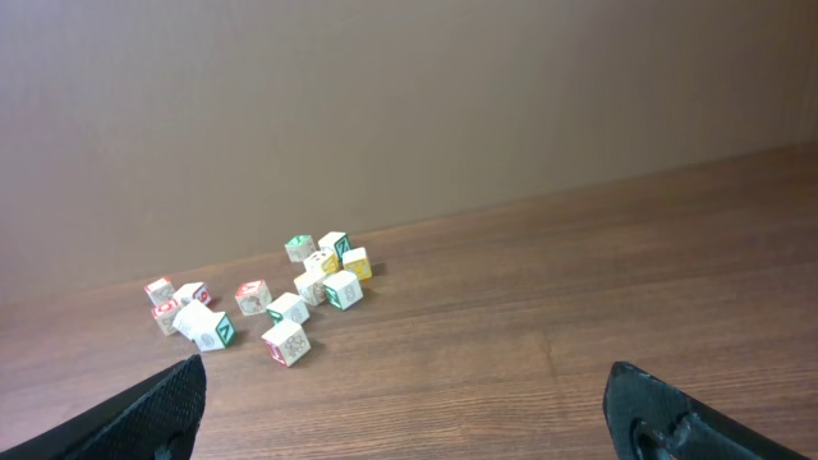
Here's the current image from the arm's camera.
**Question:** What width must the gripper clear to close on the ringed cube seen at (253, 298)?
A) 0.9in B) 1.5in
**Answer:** B)

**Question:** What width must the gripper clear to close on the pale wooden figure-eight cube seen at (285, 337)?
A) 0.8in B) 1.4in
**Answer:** B)

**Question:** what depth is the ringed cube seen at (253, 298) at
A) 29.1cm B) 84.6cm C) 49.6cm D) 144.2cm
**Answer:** C)

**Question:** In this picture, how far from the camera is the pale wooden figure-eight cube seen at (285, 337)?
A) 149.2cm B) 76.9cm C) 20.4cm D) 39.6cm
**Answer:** D)

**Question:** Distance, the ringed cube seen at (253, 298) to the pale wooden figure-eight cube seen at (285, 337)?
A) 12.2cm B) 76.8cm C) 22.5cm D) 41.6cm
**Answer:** A)

